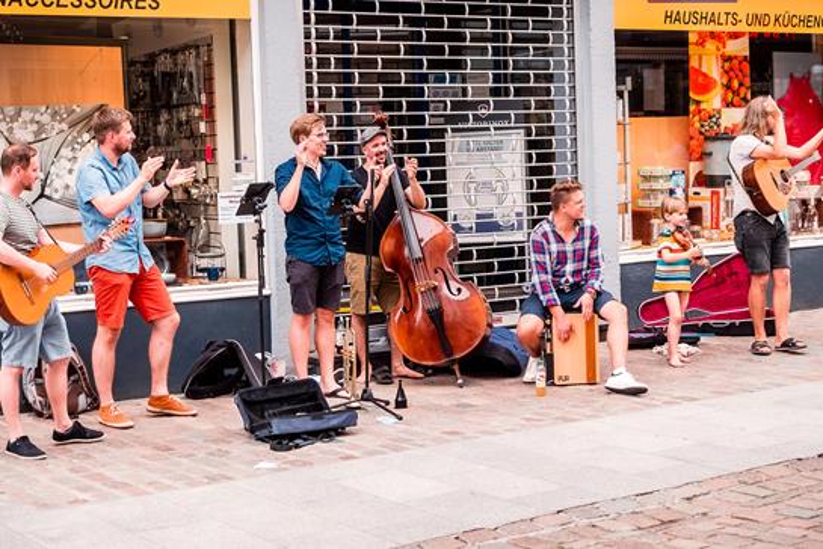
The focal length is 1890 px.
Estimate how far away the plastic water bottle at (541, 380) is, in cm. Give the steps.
Endpoints: (540, 359), (540, 396)
Physical size ≈ 25.3 cm
Apparent size = 396 - 359 = 37 px
Distance = focal length × physical size / apparent size = 1890 × 25.3 / 37 = 1292.4 cm
